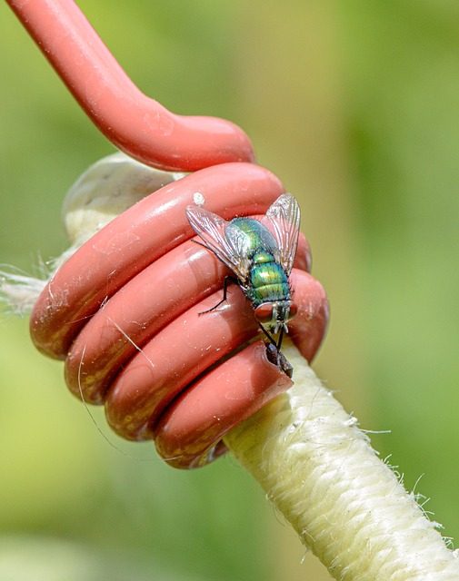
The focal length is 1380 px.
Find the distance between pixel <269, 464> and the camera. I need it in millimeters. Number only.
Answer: 96
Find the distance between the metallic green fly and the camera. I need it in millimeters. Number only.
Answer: 103
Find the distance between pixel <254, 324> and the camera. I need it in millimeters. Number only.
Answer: 98
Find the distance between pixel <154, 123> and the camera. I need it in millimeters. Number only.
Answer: 100
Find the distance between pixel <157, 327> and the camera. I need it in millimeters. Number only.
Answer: 96
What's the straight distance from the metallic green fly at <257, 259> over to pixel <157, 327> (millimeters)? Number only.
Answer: 11
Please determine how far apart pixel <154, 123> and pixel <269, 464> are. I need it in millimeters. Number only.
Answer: 26
